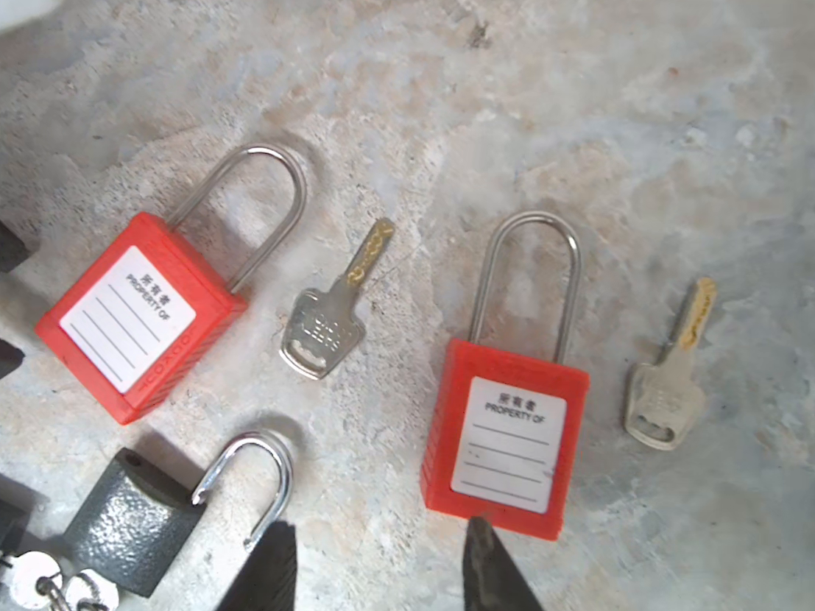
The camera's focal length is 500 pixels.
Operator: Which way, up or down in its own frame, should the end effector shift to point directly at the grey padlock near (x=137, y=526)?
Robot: down
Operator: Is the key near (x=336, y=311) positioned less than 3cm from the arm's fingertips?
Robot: no
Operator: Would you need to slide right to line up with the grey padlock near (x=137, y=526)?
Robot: no
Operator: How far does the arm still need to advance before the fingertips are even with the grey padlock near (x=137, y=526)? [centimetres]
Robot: 3.9
